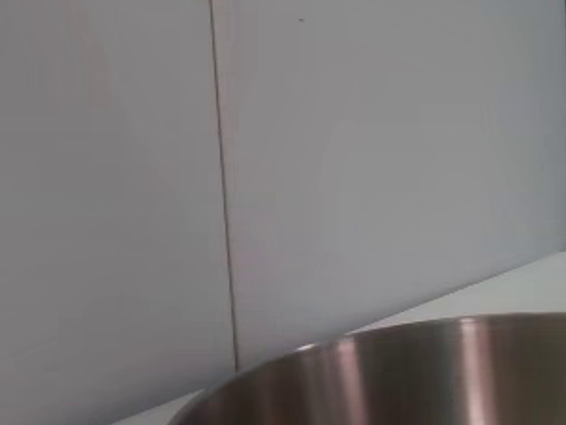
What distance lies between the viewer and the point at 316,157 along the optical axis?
2.403ft

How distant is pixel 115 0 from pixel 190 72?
6.4cm

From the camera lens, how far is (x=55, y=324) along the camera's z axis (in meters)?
0.60

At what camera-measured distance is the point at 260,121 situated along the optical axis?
69.5 cm

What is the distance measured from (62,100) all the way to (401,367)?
262 mm

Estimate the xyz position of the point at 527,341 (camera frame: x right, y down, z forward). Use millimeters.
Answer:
(90, 48, 420)

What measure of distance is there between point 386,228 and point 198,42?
207 millimetres

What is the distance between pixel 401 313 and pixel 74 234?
27.8 cm

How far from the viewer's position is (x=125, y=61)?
24.43 inches

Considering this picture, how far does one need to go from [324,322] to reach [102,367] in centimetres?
17.4

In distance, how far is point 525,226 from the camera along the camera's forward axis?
2.980ft

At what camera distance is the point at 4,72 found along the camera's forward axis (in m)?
0.57

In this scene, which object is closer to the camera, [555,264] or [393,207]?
[393,207]

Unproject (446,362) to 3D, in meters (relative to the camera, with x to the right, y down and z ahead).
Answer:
(0.060, 0.055, 0.421)

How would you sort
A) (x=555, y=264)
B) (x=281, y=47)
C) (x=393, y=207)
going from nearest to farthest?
(x=281, y=47) → (x=393, y=207) → (x=555, y=264)

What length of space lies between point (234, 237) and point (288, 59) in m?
0.12

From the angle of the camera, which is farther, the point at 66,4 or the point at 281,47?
the point at 281,47

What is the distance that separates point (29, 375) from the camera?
592 millimetres

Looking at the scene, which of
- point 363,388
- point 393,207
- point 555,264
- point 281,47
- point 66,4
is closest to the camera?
point 363,388

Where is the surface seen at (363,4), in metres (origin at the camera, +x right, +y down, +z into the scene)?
(0.054, -0.138, 0.755)

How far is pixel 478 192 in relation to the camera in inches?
33.83

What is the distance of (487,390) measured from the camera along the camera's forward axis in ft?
1.37
